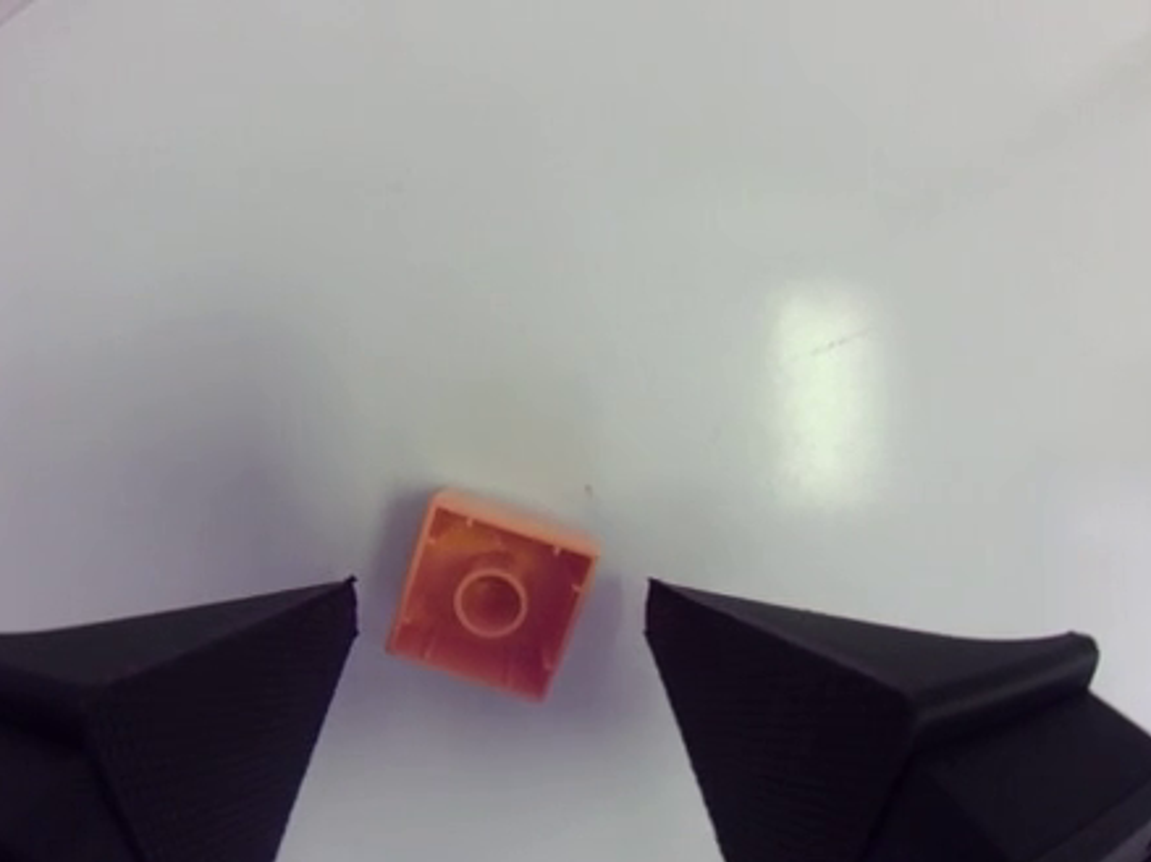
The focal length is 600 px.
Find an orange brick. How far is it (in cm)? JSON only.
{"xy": [499, 564], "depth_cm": 10.9}
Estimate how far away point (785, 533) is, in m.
0.121
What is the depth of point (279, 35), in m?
0.125
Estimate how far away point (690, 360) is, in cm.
12.1
